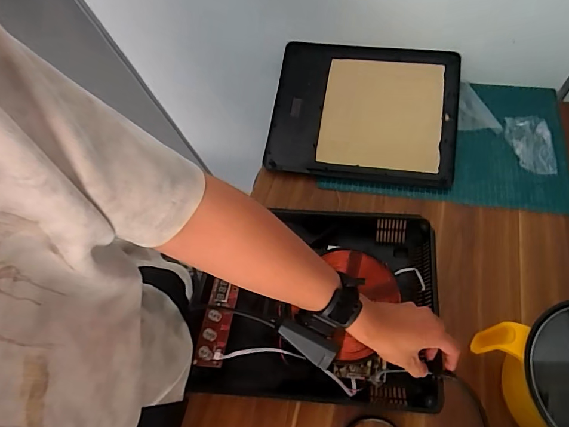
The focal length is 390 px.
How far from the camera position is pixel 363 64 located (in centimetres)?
77.6

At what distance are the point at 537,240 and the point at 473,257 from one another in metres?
0.115

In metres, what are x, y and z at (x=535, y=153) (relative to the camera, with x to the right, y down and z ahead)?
(0.455, -0.108, 0.640)

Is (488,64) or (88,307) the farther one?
(488,64)

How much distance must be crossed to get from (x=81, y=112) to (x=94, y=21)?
0.807m

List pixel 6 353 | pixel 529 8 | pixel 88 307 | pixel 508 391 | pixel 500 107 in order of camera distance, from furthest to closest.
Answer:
pixel 500 107 → pixel 529 8 → pixel 508 391 → pixel 88 307 → pixel 6 353

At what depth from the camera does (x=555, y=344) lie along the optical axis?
45.1 cm

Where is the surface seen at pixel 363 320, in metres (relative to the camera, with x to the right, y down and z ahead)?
(0.085, 0.112, 0.403)

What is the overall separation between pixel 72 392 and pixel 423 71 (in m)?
0.729

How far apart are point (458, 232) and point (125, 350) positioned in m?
0.508

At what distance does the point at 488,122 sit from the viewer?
71.0 centimetres

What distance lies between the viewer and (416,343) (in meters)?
0.425

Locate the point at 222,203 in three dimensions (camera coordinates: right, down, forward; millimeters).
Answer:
(-50, -9, 340)

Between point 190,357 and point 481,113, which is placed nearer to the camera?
point 190,357

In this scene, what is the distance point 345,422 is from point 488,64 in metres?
0.800

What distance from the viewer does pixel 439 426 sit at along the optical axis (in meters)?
0.480

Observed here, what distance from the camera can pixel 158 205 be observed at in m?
0.300

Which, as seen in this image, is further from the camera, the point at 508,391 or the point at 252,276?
the point at 508,391

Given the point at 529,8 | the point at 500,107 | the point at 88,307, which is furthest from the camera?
the point at 500,107

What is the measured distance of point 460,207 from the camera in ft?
2.112

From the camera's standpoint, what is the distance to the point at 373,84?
0.760 m

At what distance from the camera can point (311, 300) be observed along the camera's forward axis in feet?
1.266

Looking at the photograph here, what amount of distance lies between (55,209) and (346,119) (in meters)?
0.594
